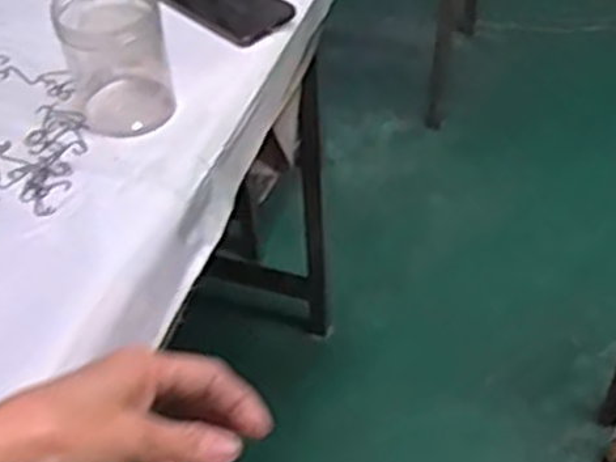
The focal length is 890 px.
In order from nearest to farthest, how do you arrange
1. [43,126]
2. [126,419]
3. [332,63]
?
1. [126,419]
2. [43,126]
3. [332,63]

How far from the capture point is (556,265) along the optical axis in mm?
1722

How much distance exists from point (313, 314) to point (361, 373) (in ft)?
0.462

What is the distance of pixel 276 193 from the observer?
176.1 cm

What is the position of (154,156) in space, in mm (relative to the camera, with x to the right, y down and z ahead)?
(-138, -68, 834)

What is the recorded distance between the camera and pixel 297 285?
1633 mm

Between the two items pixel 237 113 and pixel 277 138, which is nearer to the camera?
pixel 237 113

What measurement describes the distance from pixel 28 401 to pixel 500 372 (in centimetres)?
129.4

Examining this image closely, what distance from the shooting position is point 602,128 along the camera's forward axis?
1920mm

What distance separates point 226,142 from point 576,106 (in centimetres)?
131.4

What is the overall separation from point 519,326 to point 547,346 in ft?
0.212

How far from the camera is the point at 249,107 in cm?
90.3

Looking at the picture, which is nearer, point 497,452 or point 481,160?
point 497,452

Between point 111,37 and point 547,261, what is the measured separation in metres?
1.166

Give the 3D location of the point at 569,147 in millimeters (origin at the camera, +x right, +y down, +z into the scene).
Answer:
(567, -183, 1892)

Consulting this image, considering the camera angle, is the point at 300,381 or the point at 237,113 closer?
the point at 237,113

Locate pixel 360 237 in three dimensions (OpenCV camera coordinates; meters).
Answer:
(0.109, 0.014, 1.853)

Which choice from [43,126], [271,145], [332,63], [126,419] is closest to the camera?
[126,419]

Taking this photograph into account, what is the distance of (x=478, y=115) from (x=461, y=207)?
0.812 feet

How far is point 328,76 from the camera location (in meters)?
2.215

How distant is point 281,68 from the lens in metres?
0.962

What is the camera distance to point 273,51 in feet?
3.111

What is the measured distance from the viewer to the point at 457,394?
158.1 cm
